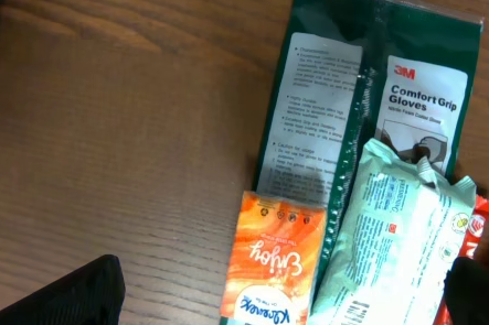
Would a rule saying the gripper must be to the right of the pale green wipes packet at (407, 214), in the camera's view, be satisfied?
No
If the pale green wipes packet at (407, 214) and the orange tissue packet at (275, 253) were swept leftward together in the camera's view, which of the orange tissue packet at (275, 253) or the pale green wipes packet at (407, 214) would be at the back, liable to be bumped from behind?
The pale green wipes packet
